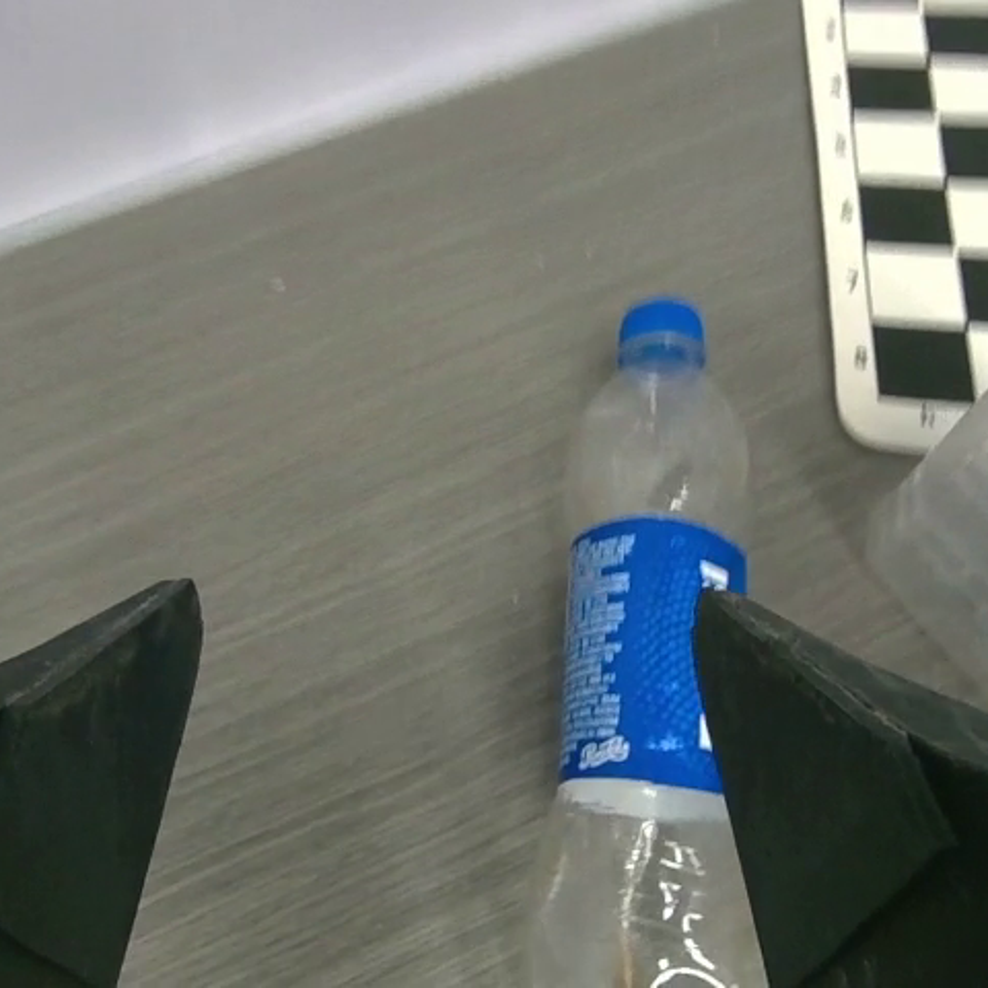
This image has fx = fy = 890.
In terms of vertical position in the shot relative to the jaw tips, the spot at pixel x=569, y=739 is further down.
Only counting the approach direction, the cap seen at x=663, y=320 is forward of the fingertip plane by 16.8 centimetres.
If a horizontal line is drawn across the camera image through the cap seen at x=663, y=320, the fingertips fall below it.
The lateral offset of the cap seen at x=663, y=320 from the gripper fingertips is 7.6 centimetres right.
